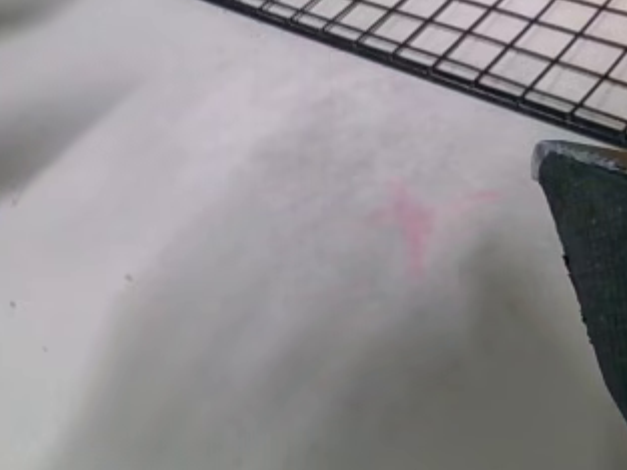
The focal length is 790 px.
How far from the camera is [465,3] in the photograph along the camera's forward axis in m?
0.23

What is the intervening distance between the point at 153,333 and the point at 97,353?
0.044ft

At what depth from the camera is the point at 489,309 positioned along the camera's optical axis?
0.544ft

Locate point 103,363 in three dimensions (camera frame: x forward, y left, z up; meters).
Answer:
(0.173, 0.046, -0.028)

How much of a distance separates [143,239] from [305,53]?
0.07 meters

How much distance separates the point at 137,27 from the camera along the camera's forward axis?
0.816 ft

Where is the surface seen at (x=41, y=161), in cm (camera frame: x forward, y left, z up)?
(21.6, 7.7, 2.1)

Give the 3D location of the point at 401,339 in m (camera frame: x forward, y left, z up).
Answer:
(0.165, -0.017, -0.020)

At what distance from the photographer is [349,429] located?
15.6 centimetres

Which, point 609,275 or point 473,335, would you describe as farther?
point 473,335

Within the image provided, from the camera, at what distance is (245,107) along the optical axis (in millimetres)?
216

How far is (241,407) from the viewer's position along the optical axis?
16.2 cm

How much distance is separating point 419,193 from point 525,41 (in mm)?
58

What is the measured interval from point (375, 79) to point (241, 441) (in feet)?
0.34

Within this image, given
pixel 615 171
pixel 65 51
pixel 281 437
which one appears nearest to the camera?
pixel 615 171

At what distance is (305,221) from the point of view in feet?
0.62

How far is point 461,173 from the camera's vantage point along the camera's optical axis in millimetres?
189

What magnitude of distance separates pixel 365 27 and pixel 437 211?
0.07 m

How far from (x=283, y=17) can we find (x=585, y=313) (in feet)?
0.52

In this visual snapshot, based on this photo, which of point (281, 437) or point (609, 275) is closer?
point (609, 275)

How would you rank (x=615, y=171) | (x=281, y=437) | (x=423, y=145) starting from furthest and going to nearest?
(x=423, y=145) → (x=281, y=437) → (x=615, y=171)

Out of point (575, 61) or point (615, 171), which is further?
point (575, 61)

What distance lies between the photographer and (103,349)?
0.575 ft
